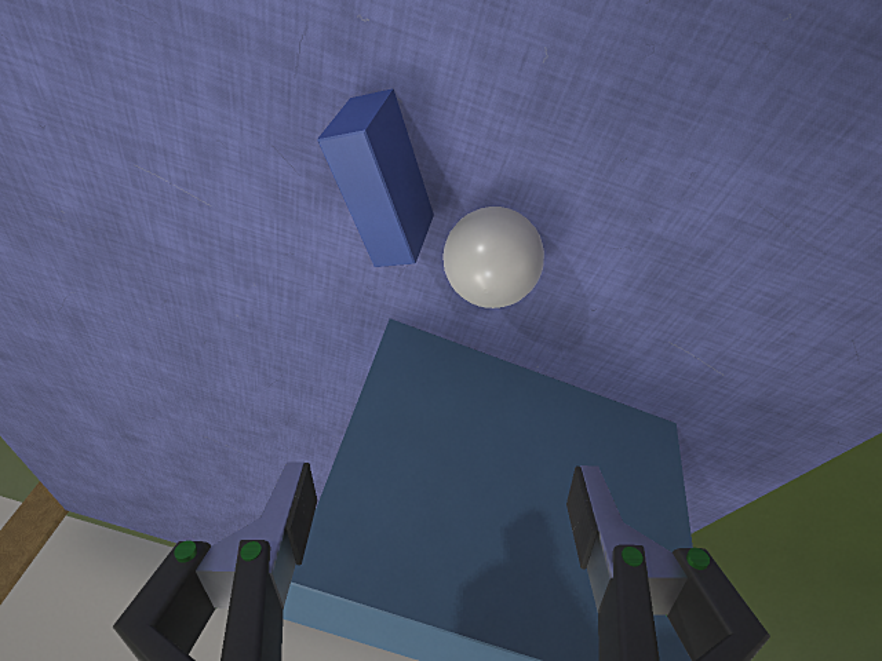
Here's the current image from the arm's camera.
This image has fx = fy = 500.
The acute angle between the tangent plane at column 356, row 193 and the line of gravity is 90°.
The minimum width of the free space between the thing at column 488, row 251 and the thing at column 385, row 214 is 1.1 centimetres.
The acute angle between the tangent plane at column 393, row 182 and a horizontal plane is 89°.
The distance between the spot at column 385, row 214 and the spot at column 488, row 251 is 4.8 centimetres.
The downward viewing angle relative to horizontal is 42°.
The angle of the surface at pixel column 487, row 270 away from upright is 65°.
